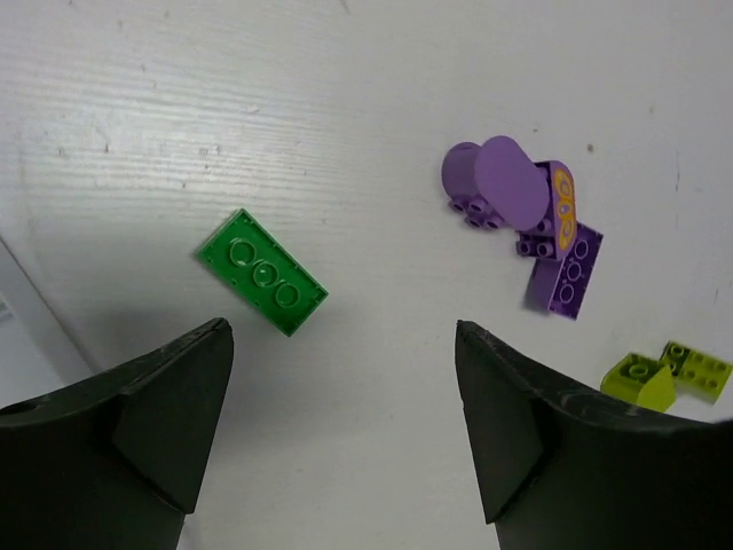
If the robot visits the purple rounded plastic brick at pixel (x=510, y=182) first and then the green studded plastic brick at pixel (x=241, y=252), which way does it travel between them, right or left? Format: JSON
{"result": "left"}

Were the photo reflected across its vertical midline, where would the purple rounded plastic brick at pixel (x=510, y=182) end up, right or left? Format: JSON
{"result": "left"}

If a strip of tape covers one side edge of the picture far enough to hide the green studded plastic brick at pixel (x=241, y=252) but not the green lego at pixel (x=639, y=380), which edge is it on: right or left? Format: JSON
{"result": "left"}

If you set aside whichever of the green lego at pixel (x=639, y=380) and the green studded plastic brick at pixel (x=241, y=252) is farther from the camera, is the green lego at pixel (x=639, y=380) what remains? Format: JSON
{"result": "no"}

